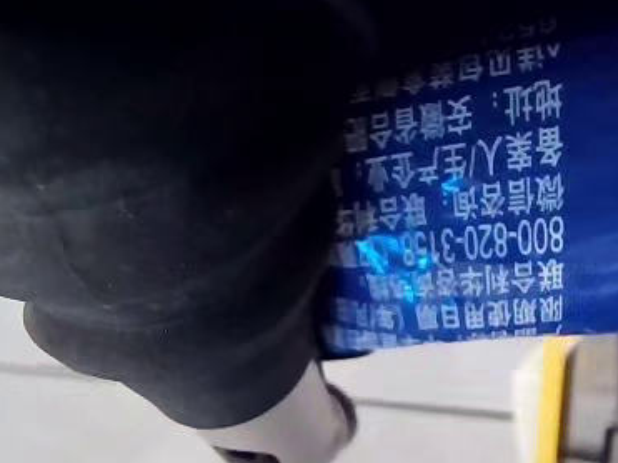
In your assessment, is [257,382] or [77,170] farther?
[257,382]

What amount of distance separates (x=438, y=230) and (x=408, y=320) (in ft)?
0.059

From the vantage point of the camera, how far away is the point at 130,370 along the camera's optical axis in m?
0.077

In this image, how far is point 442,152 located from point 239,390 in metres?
0.051

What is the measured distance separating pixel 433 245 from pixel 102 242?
50 millimetres

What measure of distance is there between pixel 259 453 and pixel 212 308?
4.0 centimetres

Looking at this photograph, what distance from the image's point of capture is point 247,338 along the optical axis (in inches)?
2.96

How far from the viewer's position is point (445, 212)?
3.22 inches

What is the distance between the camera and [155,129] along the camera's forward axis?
56 millimetres

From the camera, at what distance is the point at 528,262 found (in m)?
0.081

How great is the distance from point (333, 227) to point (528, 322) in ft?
0.126

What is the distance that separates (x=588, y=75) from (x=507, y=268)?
0.101ft

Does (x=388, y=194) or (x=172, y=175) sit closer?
(x=172, y=175)

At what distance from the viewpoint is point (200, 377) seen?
78 mm

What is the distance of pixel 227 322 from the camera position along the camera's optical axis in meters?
0.073

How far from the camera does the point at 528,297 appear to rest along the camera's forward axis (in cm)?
8.2

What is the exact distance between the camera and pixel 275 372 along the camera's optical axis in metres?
0.084

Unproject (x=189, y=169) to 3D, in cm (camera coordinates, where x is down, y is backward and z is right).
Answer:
(-0.6, -5.8, -1.3)

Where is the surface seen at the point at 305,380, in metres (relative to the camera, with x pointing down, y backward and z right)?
(0.028, -0.092, -0.001)

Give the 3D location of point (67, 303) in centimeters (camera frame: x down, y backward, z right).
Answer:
(1.0, -7.0, -3.2)

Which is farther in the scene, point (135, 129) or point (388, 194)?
point (388, 194)
